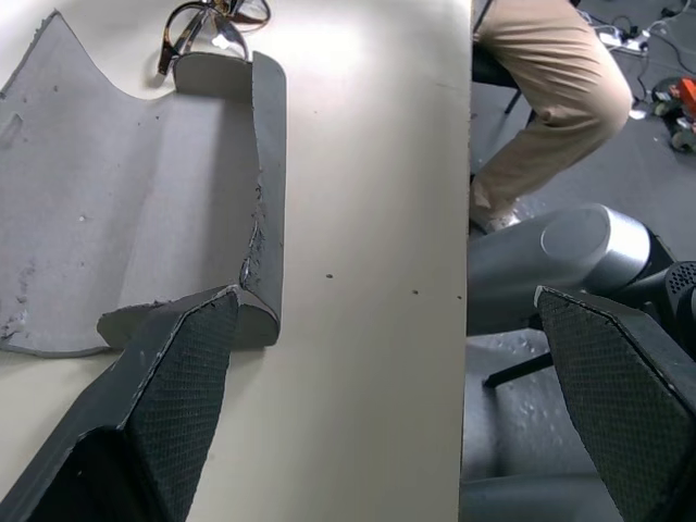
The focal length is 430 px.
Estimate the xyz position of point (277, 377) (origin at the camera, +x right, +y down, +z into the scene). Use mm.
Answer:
(-25, 42, 155)

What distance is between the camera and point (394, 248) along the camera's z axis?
197mm

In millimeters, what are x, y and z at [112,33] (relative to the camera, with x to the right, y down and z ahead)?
(-150, -146, 272)

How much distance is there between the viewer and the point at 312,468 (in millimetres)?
139

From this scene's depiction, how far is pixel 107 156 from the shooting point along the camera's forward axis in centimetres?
20.9

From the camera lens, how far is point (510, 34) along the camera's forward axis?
2.887 feet

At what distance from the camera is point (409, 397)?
157 mm

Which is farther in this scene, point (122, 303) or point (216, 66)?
point (216, 66)

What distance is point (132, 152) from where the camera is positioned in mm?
212

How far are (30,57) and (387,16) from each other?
0.24 meters

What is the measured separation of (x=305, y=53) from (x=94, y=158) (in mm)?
149

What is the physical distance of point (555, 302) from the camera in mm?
97

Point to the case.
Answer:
(129, 186)

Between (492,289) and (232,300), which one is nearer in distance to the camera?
(232,300)

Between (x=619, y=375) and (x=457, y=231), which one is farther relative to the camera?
(x=457, y=231)

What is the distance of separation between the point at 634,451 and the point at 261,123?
0.565ft

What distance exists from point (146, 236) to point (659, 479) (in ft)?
0.61

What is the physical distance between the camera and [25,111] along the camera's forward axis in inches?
7.27
